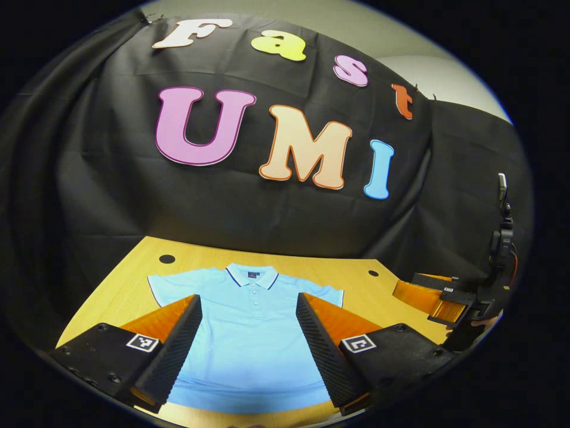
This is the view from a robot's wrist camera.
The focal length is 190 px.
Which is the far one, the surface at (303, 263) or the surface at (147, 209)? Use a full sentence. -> Of the pair the surface at (303, 263) and the surface at (147, 209), the one farther out is the surface at (303, 263).
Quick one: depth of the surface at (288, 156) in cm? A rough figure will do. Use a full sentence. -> The surface at (288, 156) lies at roughly 59 centimeters from the camera.
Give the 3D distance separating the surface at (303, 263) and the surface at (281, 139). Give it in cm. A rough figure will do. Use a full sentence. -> The straight-line distance between the surface at (303, 263) and the surface at (281, 139) is 49 centimeters.
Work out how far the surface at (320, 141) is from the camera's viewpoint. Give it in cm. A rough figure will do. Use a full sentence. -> The surface at (320, 141) sits 60 centimeters from the camera.
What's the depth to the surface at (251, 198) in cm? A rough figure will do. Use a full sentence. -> Measured from the camera, the surface at (251, 198) is 61 centimeters away.
